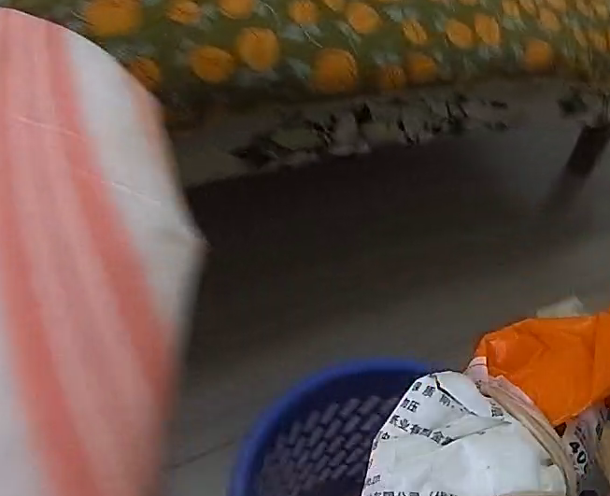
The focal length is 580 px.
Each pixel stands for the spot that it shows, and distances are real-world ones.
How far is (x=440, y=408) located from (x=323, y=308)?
0.702 metres

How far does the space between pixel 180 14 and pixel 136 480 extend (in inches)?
18.96

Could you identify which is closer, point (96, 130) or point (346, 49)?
point (96, 130)

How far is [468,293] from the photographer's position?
867mm

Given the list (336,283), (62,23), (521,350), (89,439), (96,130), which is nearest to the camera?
(521,350)

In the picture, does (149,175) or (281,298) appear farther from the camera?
(281,298)

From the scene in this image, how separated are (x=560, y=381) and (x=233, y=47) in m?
0.502

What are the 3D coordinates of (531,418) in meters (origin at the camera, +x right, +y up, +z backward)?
(0.045, -0.034, -0.105)

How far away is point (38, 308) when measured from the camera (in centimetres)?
17.7

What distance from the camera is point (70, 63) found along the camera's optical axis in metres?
0.311

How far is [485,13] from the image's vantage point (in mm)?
660

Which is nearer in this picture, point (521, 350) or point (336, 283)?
point (521, 350)

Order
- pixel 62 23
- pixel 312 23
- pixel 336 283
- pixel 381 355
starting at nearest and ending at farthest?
1. pixel 62 23
2. pixel 312 23
3. pixel 381 355
4. pixel 336 283

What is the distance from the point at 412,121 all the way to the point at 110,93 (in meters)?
0.612

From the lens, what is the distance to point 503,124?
36.35 inches

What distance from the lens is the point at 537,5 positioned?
707 millimetres

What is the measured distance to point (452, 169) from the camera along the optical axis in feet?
3.658

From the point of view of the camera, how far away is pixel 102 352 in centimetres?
16.7

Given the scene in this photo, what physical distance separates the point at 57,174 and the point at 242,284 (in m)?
0.599

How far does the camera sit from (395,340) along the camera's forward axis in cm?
78.3

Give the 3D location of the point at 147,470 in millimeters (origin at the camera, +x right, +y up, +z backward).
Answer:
(-47, -58, -148)

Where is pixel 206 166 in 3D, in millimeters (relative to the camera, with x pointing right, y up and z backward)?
(-127, 104, -718)

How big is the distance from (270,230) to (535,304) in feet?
1.457
